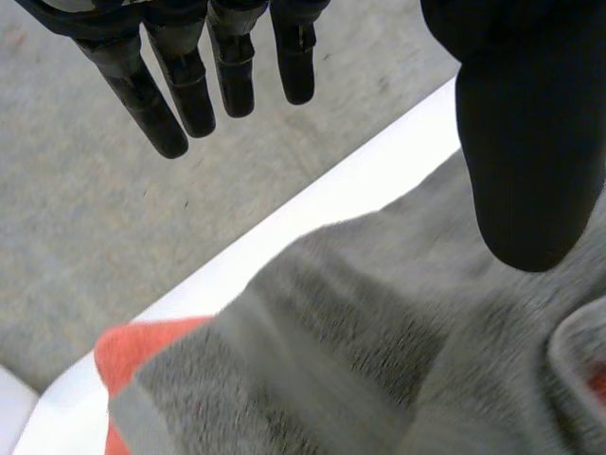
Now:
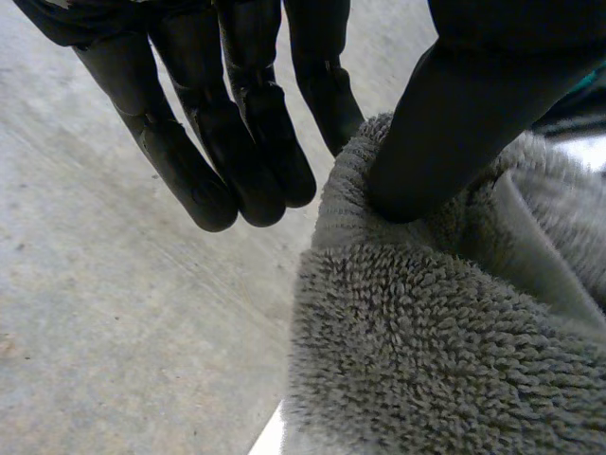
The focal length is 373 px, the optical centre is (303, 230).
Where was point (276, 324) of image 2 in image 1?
[293, 133]
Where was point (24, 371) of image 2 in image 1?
[32, 71]
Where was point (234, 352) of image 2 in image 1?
[244, 143]
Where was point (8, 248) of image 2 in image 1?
out of view
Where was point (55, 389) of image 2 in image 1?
[60, 103]
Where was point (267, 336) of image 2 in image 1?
[281, 142]
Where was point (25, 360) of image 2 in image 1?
[35, 61]
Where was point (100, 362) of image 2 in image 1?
[110, 96]
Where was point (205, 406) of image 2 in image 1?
[202, 183]
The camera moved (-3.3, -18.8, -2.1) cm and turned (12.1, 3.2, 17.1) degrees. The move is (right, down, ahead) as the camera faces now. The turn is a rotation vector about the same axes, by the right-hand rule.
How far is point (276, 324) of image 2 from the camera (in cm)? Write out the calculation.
Match in image 1: (293, 133)
Lens distortion: small
Without the rotation = (293, 133) rotated by (-12.1, -3.2, -17.1) degrees = (257, 223)
Shift in y = 223 - 324 = -101 px
Pixels from centre = 223 - 230 = -7 px
Depth = (focal length * move down - pixels from centre * move ahead) / shift = (373 * (-18.8) - (-7) * (-2.1)) / (-101) = (-7012.4 - 14.7) / (-101) = -7027.1 / (-101) = 69.6 cm
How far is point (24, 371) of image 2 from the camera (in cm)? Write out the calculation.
Match in image 1: (32, 71)
Lens distortion: small
Without the rotation = (32, 71) rotated by (-12.1, -3.2, -17.1) degrees = (-12, 239)
Shift in y = 239 - 371 = -132 px
Pixels from centre = 239 - 230 = 9 px
Depth = (focal length * move down - pixels from centre * move ahead) / shift = (373 * (-18.8) - 9 * (-2.1)) / (-132) = (-7012.4 - (-18.9)) / (-132) = -6993.5 / (-132) = 53.0 cm
